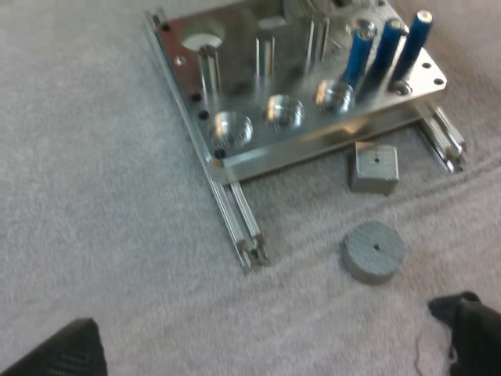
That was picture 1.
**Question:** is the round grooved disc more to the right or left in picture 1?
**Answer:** Right

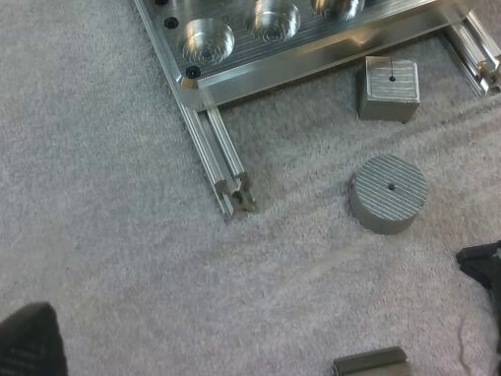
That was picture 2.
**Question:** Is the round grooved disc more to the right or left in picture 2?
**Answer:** Right

